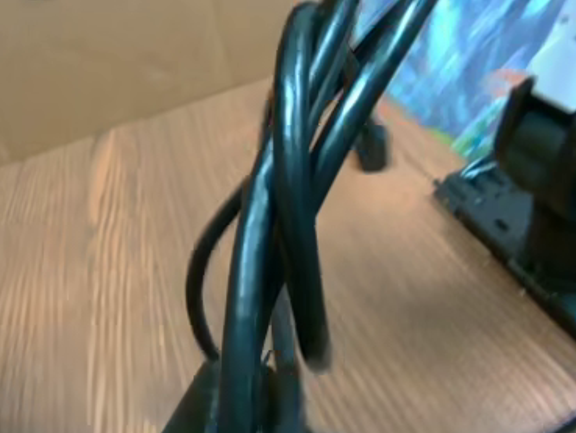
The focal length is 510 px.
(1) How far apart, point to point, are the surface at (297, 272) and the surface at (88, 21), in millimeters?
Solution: Approximately 753 millimetres.
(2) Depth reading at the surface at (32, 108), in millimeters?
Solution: The camera is 748 millimetres from the surface at (32, 108).
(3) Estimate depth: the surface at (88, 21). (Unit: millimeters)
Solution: Around 704 millimetres.
